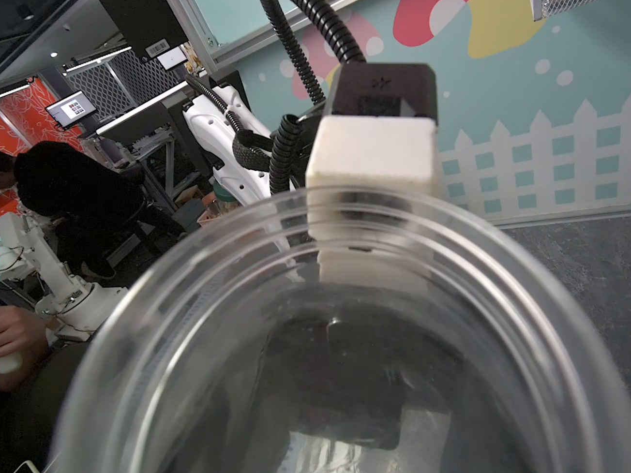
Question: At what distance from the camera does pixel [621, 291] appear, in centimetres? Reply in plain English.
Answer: Pixel [621, 291] appears at a camera distance of 39.2 centimetres.

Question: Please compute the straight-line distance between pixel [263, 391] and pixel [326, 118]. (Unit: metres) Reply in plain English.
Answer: A string stretched from pixel [263, 391] to pixel [326, 118] would measure 0.072 metres.

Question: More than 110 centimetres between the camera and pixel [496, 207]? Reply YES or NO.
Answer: NO.

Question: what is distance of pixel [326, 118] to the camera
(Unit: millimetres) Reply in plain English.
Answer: Looking through the camera, pixel [326, 118] is about 88 millimetres away.

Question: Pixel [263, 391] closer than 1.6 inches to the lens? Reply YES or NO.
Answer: NO.

